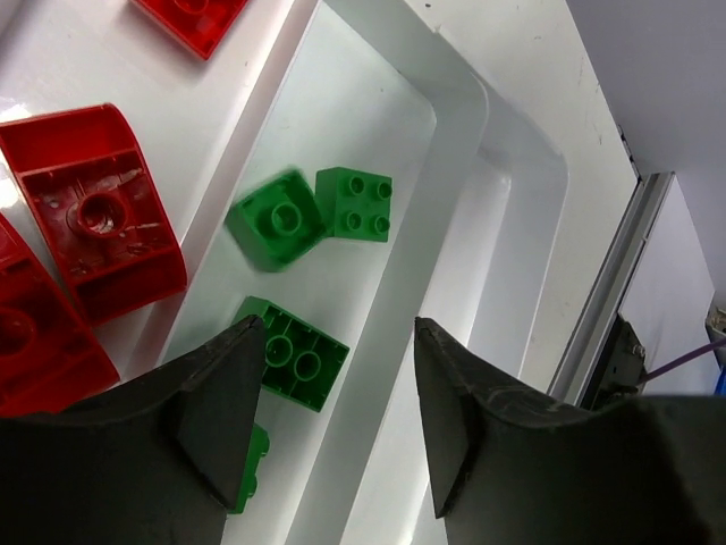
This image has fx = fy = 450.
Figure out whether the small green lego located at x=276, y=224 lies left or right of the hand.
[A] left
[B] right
[A] left
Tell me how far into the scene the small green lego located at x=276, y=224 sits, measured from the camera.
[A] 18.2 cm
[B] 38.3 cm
[A] 18.2 cm
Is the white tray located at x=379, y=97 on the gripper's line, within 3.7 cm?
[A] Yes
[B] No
[A] Yes
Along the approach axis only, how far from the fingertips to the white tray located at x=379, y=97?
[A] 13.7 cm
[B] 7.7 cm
[A] 13.7 cm
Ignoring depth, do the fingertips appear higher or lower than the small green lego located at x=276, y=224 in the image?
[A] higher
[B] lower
[B] lower
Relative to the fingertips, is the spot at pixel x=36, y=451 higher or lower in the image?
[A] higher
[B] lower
[B] lower
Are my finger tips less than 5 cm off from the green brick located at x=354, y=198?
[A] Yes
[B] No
[B] No
